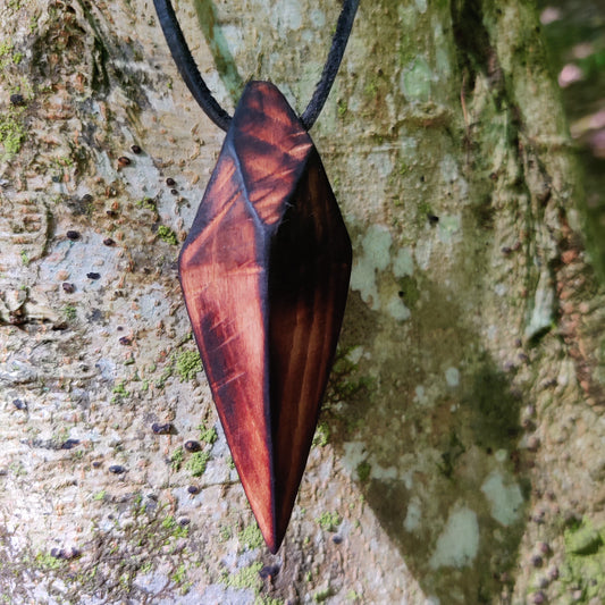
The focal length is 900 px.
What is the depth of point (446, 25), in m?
0.162
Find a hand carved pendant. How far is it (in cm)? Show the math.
Location: (267, 296)
Opposite edges: (263, 82), (274, 552)
Apparent size = √((274 − 263)² + (552 − 82)²) = 470 px
Physical size ≈ 6.5 cm
Distance = focal length × physical size / apparent size = 900 × 6.5 / 470 = 12.4 cm
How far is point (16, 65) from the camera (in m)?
0.138
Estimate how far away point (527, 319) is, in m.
0.166
